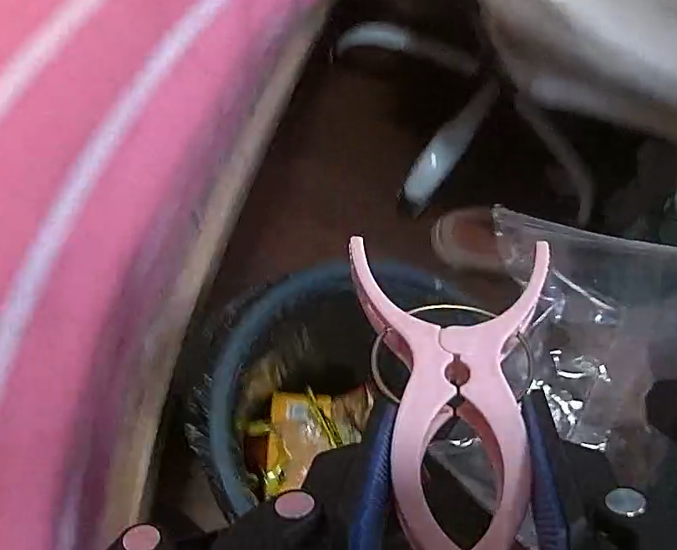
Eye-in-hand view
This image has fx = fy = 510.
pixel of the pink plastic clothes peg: column 454, row 403
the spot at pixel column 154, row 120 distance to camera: 28.3 centimeters
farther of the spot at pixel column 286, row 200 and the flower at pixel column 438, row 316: not in frame
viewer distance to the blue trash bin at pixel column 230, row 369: 36.0 centimeters
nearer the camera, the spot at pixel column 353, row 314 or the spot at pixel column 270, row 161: the spot at pixel column 353, row 314
